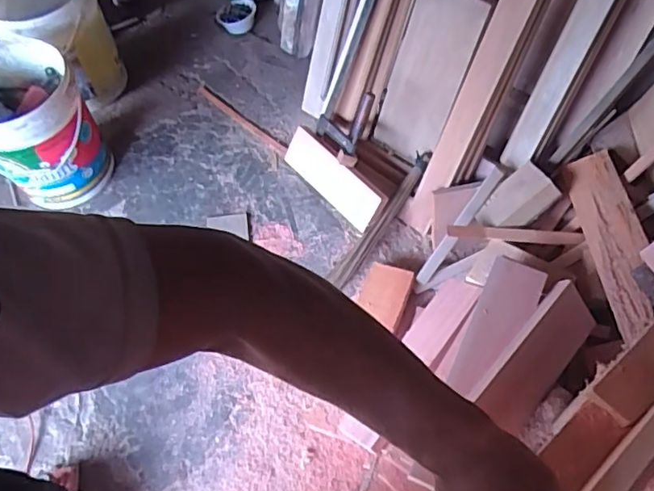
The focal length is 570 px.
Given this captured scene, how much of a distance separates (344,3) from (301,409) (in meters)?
1.087

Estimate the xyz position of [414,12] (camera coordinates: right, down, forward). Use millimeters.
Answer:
(224, -591, 1449)

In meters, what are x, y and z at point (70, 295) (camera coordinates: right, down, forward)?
(-0.110, 0.021, 0.248)

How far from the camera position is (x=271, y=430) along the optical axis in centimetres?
128.6

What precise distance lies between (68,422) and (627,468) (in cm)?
120.7

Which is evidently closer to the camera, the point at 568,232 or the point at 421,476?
the point at 421,476

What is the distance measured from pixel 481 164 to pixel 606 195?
30.3 centimetres

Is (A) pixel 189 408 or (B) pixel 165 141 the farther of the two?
(B) pixel 165 141

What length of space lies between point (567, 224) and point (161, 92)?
1251 millimetres

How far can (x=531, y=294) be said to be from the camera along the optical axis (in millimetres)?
1117

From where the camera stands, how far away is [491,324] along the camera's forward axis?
1107 mm

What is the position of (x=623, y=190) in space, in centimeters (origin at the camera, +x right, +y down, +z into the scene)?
(67.9, -12.6, 129.0)

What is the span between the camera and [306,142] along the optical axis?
155.2 centimetres

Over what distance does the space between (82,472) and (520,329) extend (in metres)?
0.977

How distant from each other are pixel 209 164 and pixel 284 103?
29.7cm

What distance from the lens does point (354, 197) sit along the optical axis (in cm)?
154.0

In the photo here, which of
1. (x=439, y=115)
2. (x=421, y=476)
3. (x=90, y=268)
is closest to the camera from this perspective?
(x=90, y=268)

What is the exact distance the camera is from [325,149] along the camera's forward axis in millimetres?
1495

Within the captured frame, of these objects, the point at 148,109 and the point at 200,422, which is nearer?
the point at 200,422

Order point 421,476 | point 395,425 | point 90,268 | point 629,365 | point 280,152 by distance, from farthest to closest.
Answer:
point 280,152, point 421,476, point 629,365, point 395,425, point 90,268

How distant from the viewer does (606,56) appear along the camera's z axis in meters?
1.313

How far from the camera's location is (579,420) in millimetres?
625

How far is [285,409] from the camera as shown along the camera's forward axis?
4.273 feet
